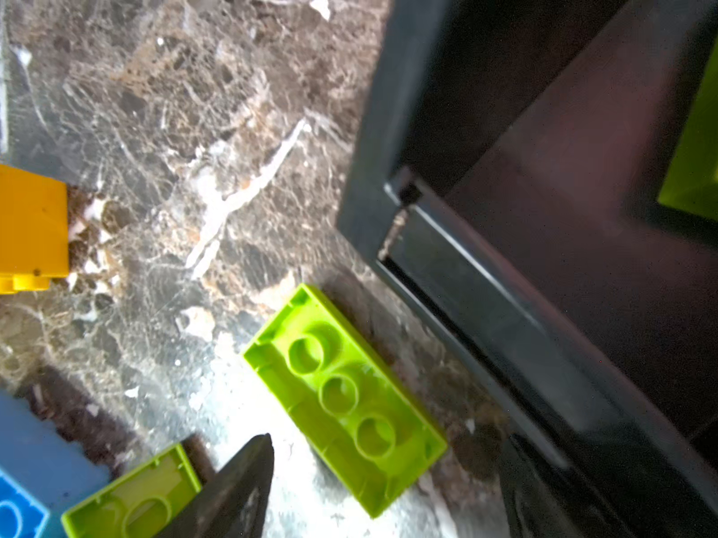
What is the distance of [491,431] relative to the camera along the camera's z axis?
0.305ft

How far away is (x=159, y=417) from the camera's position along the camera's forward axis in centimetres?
12.4

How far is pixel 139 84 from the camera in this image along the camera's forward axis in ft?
0.447

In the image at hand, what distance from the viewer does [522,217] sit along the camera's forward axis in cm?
9.1

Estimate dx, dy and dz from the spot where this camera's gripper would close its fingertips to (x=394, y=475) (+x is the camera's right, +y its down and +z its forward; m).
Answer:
(0.004, 0.008, 0.000)

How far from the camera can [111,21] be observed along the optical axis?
141 millimetres

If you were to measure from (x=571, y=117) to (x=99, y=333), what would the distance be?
0.192 m

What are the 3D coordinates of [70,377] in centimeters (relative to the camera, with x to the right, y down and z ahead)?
(-12.1, 4.3, 13.6)

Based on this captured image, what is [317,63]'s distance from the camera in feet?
0.382

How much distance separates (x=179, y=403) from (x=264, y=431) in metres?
0.037

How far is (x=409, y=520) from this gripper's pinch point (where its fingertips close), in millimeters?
29

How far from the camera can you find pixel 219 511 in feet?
0.211

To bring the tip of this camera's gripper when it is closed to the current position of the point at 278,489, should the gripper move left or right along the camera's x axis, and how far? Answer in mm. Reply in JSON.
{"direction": "left", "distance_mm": 36}

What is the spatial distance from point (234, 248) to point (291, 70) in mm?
67

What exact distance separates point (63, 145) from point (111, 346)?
0.281ft

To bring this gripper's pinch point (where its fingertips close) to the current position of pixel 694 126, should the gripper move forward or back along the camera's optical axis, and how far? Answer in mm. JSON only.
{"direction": "back", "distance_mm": 17}

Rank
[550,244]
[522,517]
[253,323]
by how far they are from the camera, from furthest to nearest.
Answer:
[253,323] > [550,244] > [522,517]

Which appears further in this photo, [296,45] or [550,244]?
[296,45]

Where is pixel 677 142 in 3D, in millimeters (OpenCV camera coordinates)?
(94, -35, 82)

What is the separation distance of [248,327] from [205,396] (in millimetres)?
30

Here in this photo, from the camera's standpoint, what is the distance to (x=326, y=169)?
113mm

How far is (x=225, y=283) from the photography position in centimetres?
12.1

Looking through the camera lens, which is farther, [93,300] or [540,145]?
[93,300]

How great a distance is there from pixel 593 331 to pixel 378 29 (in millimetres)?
120

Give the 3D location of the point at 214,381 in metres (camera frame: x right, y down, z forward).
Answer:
(-0.055, 0.041, 0.119)

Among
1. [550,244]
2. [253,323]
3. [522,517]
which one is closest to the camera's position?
[522,517]

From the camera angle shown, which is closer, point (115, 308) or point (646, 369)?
point (646, 369)
